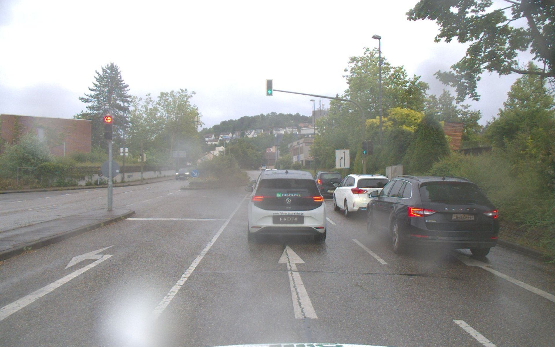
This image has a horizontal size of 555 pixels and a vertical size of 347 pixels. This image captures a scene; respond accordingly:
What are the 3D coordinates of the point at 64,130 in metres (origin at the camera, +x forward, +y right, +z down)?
(76.46, -35.67, -6.32)

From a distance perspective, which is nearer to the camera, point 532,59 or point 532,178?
point 532,178

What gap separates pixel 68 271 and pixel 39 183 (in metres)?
37.7

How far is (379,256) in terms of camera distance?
8525mm

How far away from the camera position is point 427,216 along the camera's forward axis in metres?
8.23

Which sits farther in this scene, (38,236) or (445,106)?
(445,106)

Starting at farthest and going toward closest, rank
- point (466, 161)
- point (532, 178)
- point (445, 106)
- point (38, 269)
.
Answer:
1. point (445, 106)
2. point (466, 161)
3. point (532, 178)
4. point (38, 269)

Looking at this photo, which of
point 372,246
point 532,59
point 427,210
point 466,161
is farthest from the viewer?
point 466,161

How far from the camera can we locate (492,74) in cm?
1504

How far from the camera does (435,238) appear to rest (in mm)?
8108

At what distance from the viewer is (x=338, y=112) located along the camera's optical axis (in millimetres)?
59209

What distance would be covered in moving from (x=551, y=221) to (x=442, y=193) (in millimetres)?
2661

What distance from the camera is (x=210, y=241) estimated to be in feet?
33.2

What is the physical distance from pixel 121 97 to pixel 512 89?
59876mm

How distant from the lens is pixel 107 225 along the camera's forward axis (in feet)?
42.2

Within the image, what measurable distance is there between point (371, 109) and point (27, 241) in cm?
4756

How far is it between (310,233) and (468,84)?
897 centimetres

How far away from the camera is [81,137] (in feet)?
256

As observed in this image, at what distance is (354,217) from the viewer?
15.6 meters

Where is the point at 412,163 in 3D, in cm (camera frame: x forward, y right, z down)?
(2676, 749, -39)

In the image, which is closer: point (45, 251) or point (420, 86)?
point (45, 251)

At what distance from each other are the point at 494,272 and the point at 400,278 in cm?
152

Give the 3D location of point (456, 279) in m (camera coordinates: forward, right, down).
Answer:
(7.94, 2.97, 1.76)
